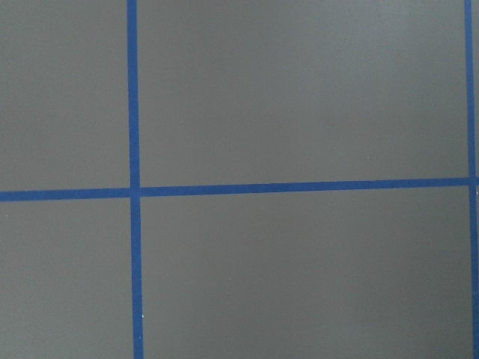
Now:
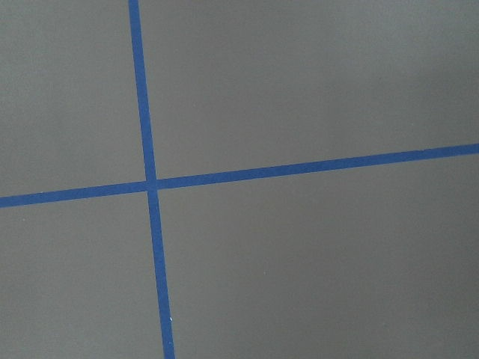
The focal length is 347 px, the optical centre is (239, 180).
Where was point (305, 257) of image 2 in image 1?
[267, 266]
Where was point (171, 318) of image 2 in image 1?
[142, 315]
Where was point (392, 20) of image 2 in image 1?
[359, 67]
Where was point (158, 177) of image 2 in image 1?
[141, 185]
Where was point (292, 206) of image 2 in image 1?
[260, 220]
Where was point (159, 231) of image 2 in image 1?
[138, 235]
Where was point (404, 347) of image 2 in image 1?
[342, 346]
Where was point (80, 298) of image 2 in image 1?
[58, 292]
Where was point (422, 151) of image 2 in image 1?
[372, 182]
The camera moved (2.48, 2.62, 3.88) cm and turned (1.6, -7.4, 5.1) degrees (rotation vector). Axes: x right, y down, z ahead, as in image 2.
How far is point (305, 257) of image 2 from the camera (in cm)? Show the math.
Same point in image 1: (267, 266)
Lens distortion: small
Without the rotation = (267, 266) rotated by (-1.6, 7.4, -5.1) degrees = (321, 273)
Shift in x = 321 - 305 = 16 px
Pixels from centre = 321 - 239 = 82 px
Depth = (focal length * move right - pixels from centre * move ahead) / shift = (347 * 2.48 - 82 * 3.88) / 16 = (860.56 - 318.16) / 16 = 542.4 / 16 = 33.9 cm
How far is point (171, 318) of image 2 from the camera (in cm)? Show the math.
Same point in image 1: (142, 315)
Lens distortion: small
Without the rotation = (142, 315) rotated by (-1.6, 7.4, -5.1) degrees = (201, 329)
Shift in x = 201 - 171 = 30 px
Pixels from centre = 201 - 239 = -38 px
Depth = (focal length * move right - pixels from centre * move ahead) / shift = (347 * 2.48 - (-38) * 3.88) / 30 = (860.56 - (-147.44)) / 30 = 1008 / 30 = 33.6 cm
